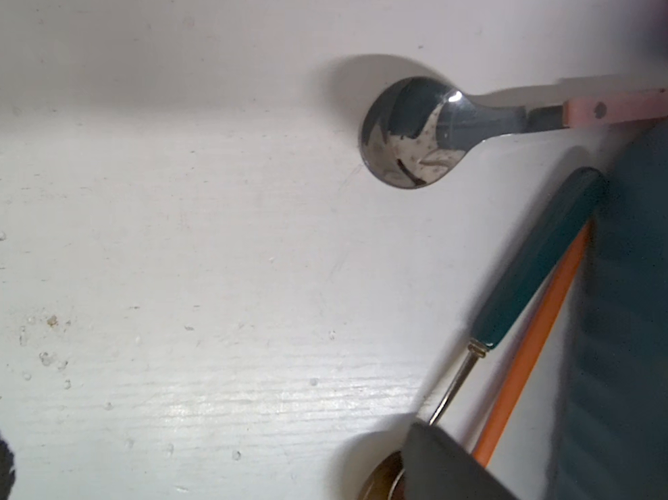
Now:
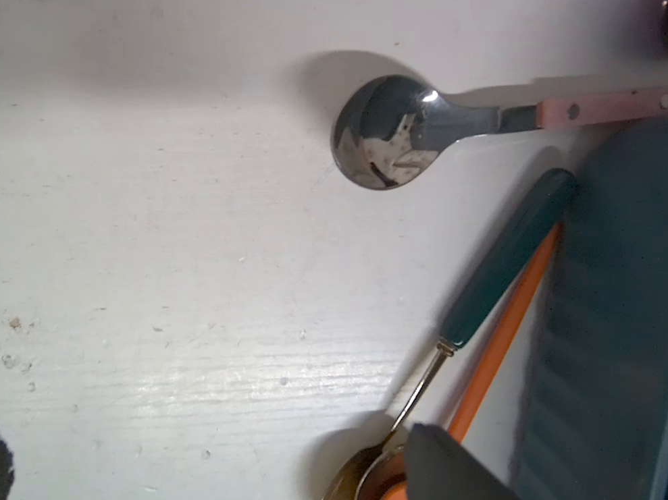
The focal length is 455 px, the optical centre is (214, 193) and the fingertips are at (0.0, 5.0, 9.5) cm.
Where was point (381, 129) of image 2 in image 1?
[407, 128]
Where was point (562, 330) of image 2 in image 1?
[596, 331]
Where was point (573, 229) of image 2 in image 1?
[604, 227]
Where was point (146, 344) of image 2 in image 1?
[177, 343]
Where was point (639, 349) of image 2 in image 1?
out of view
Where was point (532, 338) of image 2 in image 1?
[566, 339]
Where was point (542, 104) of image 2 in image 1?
[567, 104]
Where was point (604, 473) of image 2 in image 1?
[647, 476]
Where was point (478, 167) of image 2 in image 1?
[505, 166]
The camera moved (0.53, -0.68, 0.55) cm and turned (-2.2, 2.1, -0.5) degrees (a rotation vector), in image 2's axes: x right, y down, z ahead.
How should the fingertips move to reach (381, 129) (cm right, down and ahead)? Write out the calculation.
Match in image 1: (407, 128)
Lens distortion: small
Corrected for the turn = (407, 128) rotated by (2.2, -2.1, 0.5) degrees = (389, 113)
Shift in y = 113 - 129 = -16 px
Pixels from centre = 113 - 193 = -80 px
Depth = (focal length * move down - pixels from centre * move ahead) / shift = (455 * (-0.68) - (-80) * 0.55) / (-16) = (-309.4 - (-44)) / (-16) = -265.4 / (-16) = 16.6 cm
Right of the camera = (x - centre x) * depth / focal length = (381 - 214) * 16.6 / 455 = 6.1 cm
Down from the camera = (y - centre y) * depth / focal length = (129 - 193) * 16.6 / 455 = -2.3 cm
Offset = (right, down, depth) - fingertips = (6.1, -2.3, 16.6) - (0.0, 5.0, 9.5) = (6.1, -7.3, 7.1) cm
Between the fingers? no
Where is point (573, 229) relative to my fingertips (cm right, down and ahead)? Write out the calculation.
Match in image 1: (604, 227)
Lens distortion: small
Corrected for the turn = (604, 227) rotated by (2.2, -2.1, 0.5) degrees = (575, 212)
Shift in y = 212 - 229 = -17 px
Pixels from centre = 212 - 193 = 19 px
Depth = (focal length * move down - pixels from centre * move ahead) / shift = (455 * (-0.68) - 19 * 0.55) / (-17) = (-309.4 - 10.45) / (-17) = -319.85 / (-17) = 18.8 cm
Right of the camera = (x - centre x) * depth / focal length = (573 - 214) * 18.8 / 455 = 14.8 cm
Down from the camera = (y - centre y) * depth / focal length = (229 - 193) * 18.8 / 455 = 1.5 cm
Offset = (right, down, depth) - fingertips = (14.8, 1.5, 18.8) - (0.0, 5.0, 9.5) = (14.8, -3.5, 9.3) cm
Between the fingers? no
